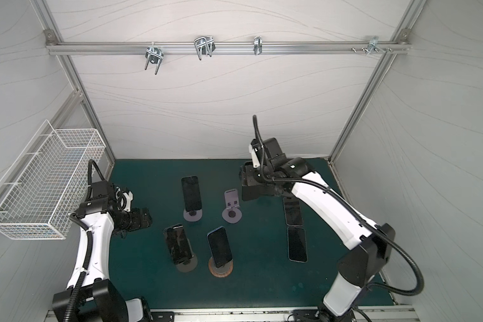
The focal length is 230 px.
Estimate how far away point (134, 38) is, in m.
0.825
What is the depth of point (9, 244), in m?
0.643
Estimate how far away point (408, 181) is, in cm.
79.9
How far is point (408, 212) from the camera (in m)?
0.798
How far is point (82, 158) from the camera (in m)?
0.683
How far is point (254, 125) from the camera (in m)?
0.608
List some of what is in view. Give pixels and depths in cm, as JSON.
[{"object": "blue edged phone", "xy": [218, 242], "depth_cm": 78.4}, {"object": "copper base phone stand", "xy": [224, 270], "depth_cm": 86.3}, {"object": "back left black phone", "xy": [191, 195], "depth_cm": 96.0}, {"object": "small metal hook", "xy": [258, 47], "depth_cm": 80.2}, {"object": "aluminium cross rail", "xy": [374, 47], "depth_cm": 79.2}, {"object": "grey round stand", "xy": [195, 216], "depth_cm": 102.4}]
